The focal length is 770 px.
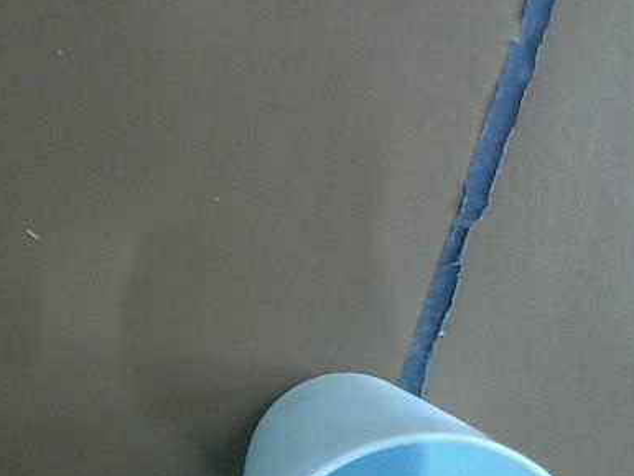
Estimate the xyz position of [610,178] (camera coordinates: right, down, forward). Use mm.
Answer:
(90, -18, 239)

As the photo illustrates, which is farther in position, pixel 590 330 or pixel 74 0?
pixel 590 330

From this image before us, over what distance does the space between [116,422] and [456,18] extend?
0.15m

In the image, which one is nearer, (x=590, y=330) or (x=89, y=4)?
(x=89, y=4)

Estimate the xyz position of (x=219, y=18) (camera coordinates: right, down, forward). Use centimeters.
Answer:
(-2.8, -6.2, 21.4)

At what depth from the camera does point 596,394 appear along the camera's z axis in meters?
0.25

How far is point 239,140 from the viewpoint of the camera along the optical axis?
0.22 metres

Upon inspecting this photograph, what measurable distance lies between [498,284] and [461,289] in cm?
1.1

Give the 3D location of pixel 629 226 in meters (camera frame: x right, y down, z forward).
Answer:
(0.097, -0.004, 0.242)

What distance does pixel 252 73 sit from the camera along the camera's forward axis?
21.7cm

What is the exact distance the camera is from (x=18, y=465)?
21.8 centimetres

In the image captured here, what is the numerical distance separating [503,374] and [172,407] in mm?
101

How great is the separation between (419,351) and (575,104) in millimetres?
89

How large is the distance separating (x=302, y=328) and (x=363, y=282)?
23mm

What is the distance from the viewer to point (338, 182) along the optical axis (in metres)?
0.23

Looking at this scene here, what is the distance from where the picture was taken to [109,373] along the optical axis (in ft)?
0.72

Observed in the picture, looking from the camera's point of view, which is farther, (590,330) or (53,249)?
(590,330)

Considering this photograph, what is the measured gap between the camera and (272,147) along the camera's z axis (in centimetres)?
22.0

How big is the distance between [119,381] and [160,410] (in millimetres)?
15

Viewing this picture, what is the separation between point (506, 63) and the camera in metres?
0.23

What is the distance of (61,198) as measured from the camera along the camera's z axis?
0.696 feet
